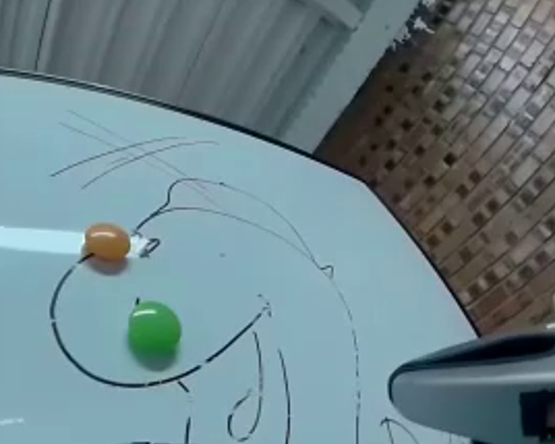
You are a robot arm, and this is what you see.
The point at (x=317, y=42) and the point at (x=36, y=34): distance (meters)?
Looks like 1.435 meters.

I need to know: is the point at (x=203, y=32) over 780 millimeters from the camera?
yes

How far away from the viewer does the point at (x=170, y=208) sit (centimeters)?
That's 24.4 centimeters.

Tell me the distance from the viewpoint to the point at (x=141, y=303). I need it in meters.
Maybe 0.149 meters.

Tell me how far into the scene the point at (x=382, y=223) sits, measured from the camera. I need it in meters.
The depth is 0.612 meters.

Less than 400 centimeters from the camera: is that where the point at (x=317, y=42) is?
yes

